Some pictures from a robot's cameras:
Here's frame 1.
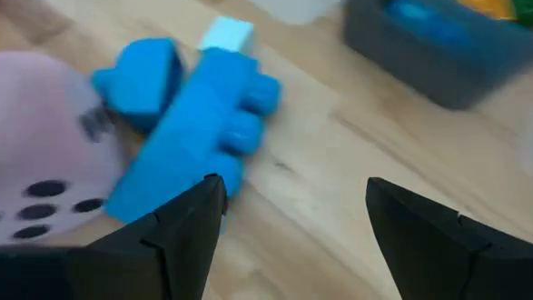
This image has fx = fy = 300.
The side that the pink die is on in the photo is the left.
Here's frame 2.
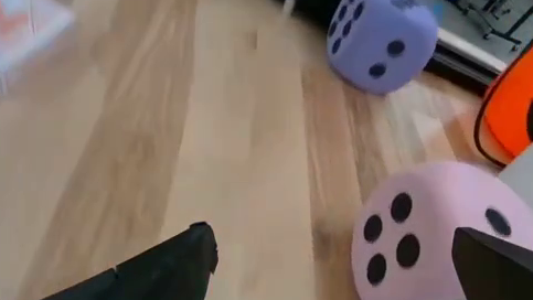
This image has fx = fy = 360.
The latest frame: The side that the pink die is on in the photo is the right.
